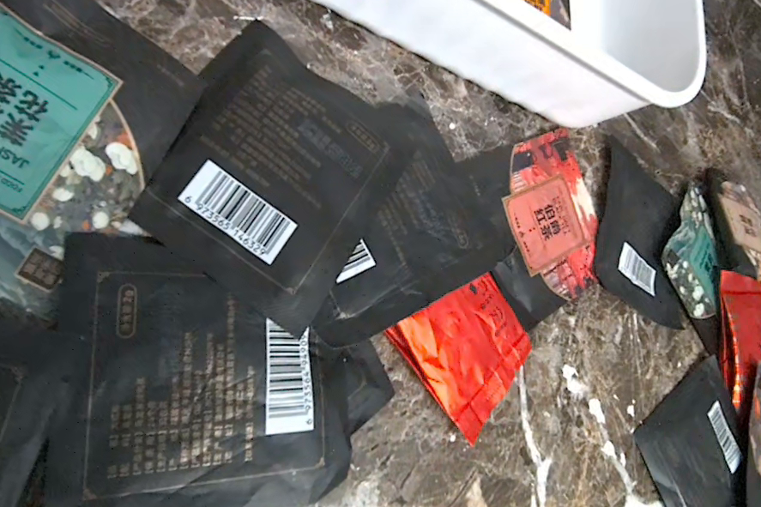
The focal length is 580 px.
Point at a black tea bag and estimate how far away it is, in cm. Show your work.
Pixel: (271, 183)
Edges: (206, 273), (332, 83)
Apparent size = √((332 - 206)² + (273 - 83)²) = 228 px
Real size ≈ 8.3 cm
Distance = focal length · real size / apparent size = 580 · 8.3 / 228 = 21.1 cm
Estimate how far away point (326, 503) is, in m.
0.198
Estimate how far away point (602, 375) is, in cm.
29.7
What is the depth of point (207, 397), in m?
0.173
